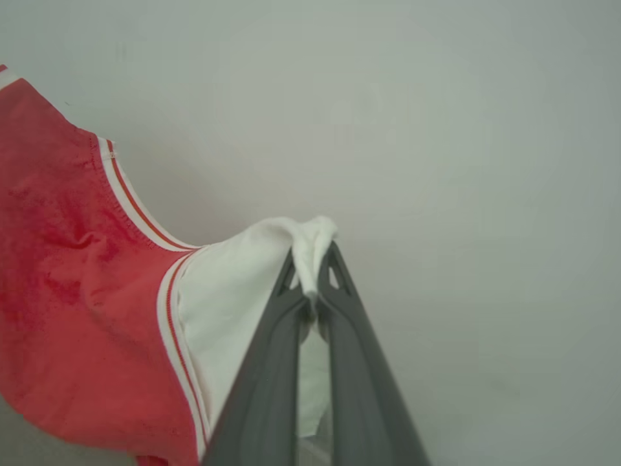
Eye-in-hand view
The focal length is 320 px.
Please report the distance between the lens and the point at (182, 207). Give it in inches. Digits only.
=> 16.3
Okay, the point at (196, 30) versus the point at (493, 424): which one's closer to the camera?
=> point at (196, 30)
Give me the depth of the point at (418, 199). Give it in inches. Digits only.
=> 11.5
So which is further, the point at (489, 441) or the point at (440, 81)?
=> point at (489, 441)
Tell me the distance from the viewpoint to the point at (538, 322). Give it in inches. Digits only.
=> 11.8
Estimate the real-world distance between the point at (440, 81) and the point at (489, 441). Give it in inches. Digits only.
=> 16.8
